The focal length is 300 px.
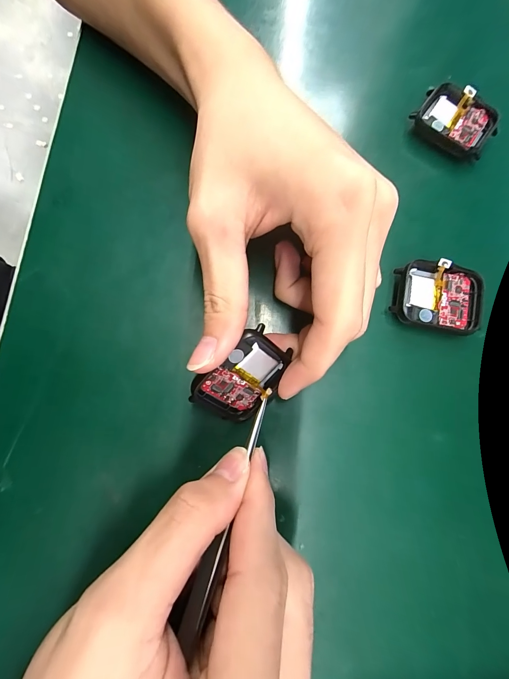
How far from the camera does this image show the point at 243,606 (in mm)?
89

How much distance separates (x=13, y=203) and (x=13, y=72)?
51.8 centimetres

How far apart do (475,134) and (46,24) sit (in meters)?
1.68

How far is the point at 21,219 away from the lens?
3.334 ft

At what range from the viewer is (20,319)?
0.536 ft

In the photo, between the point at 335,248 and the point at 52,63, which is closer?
the point at 335,248

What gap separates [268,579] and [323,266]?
10.5 cm

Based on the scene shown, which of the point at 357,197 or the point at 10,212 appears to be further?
the point at 10,212

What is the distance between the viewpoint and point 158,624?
92 millimetres

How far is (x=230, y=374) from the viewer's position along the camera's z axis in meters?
0.14

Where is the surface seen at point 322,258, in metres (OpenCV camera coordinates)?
(0.025, -0.029, 0.107)

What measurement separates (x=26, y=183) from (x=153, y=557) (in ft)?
4.27

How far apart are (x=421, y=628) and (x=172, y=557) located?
0.13 meters

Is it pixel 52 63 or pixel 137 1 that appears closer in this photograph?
pixel 137 1

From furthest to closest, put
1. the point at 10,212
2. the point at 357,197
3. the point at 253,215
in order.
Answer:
the point at 10,212 > the point at 253,215 > the point at 357,197

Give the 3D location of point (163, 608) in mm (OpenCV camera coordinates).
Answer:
(-29, 85, 93)

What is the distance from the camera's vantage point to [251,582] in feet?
0.30

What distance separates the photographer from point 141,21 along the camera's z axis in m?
0.15

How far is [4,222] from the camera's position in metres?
0.99

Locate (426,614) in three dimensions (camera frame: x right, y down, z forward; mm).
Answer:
(83, 132, 142)

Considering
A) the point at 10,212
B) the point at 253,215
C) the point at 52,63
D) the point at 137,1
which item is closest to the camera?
the point at 253,215

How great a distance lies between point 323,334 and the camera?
118 millimetres
